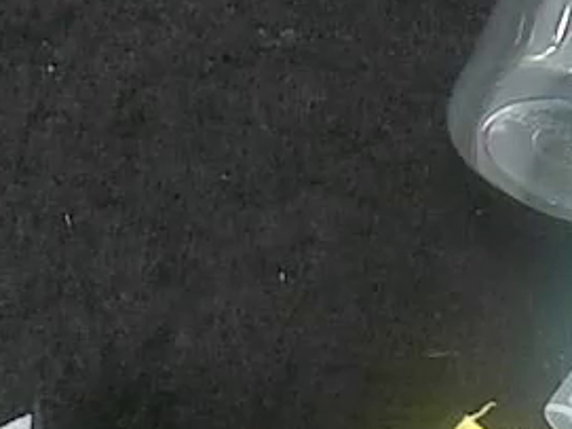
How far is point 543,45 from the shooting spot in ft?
0.46

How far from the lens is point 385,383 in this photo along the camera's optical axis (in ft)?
0.50

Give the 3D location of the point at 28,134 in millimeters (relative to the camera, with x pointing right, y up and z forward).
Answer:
(-40, 13, 149)

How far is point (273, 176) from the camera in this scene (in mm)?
157

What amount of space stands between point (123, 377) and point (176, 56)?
0.05m

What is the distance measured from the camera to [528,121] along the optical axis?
144 millimetres

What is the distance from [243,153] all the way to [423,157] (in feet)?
0.10

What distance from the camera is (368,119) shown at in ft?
0.54

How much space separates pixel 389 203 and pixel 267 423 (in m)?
0.04

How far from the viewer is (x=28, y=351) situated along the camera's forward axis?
0.14 m

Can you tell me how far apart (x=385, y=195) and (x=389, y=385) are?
0.101 ft

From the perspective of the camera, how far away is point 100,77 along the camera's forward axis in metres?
0.15

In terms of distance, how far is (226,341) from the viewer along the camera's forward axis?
0.486ft

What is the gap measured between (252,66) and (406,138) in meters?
0.03

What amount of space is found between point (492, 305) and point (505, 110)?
33mm

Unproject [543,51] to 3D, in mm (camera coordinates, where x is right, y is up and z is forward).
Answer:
(34, 21, 138)

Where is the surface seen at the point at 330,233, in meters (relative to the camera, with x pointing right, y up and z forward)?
(0.007, -0.003, 0.157)

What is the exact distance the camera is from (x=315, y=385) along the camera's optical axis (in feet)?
0.49
